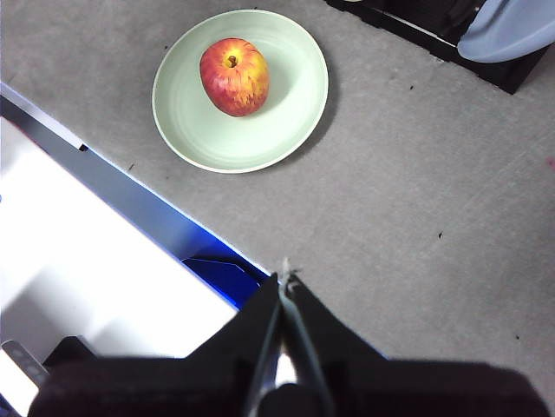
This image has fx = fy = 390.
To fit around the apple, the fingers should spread 6.9 centimeters.
